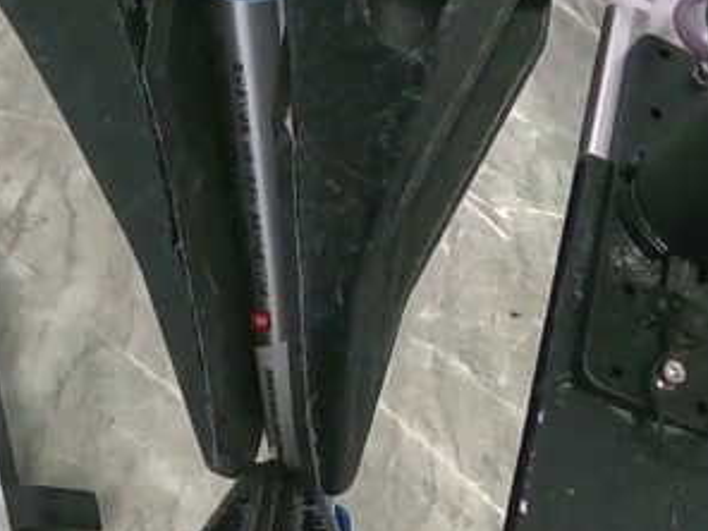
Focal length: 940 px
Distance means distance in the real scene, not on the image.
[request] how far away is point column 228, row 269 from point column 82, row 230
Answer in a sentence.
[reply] The 3D distance between point column 82, row 230 and point column 228, row 269 comes to 230 mm.
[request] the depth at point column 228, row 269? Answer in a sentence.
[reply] From the viewpoint of this photo, point column 228, row 269 is 119 mm away.
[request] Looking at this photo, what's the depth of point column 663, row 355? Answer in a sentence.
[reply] The estimated depth of point column 663, row 355 from the camera is 382 mm.
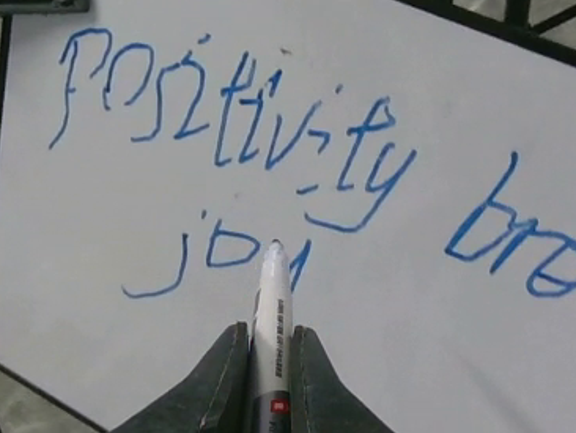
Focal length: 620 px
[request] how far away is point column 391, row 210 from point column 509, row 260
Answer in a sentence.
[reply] The 3D distance between point column 509, row 260 and point column 391, row 210 comes to 58 mm.
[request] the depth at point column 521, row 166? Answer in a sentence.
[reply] From the viewpoint of this photo, point column 521, row 166 is 269 mm away.
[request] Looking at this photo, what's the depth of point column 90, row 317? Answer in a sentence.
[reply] The estimated depth of point column 90, row 317 from the camera is 366 mm.
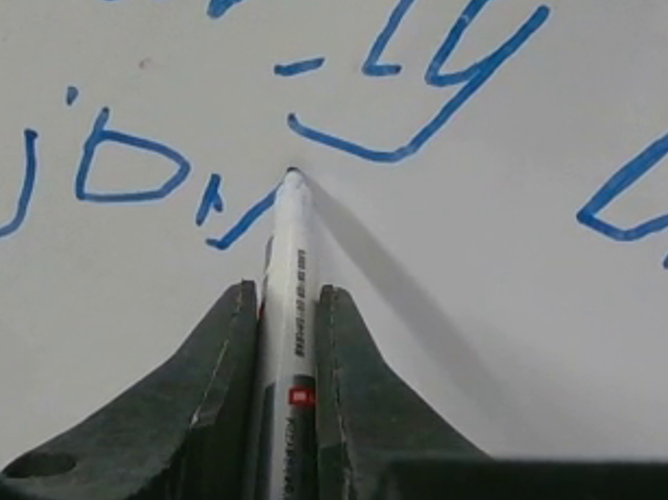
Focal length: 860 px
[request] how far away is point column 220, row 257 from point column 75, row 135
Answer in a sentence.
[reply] The 3D distance between point column 75, row 135 and point column 220, row 257 comes to 46 mm.
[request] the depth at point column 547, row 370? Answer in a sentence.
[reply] From the viewpoint of this photo, point column 547, row 370 is 202 mm away.
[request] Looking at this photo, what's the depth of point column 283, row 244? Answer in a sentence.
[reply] The estimated depth of point column 283, row 244 from the camera is 159 mm.
